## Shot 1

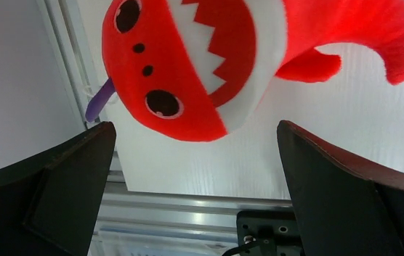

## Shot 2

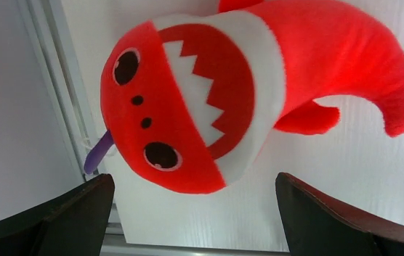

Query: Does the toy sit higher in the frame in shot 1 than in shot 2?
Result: Yes
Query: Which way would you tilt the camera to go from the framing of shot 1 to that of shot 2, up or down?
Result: Up
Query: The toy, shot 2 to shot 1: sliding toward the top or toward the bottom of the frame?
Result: Toward the top
